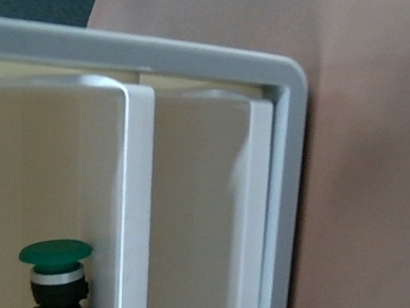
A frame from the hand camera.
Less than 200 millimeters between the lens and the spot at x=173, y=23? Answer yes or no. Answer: No.
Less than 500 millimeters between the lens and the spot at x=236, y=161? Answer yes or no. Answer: Yes.
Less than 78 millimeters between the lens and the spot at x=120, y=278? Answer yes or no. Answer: No.
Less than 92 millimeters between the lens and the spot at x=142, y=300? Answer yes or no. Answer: No.
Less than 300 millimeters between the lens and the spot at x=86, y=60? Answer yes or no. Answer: Yes.
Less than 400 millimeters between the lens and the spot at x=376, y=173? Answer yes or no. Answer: Yes.
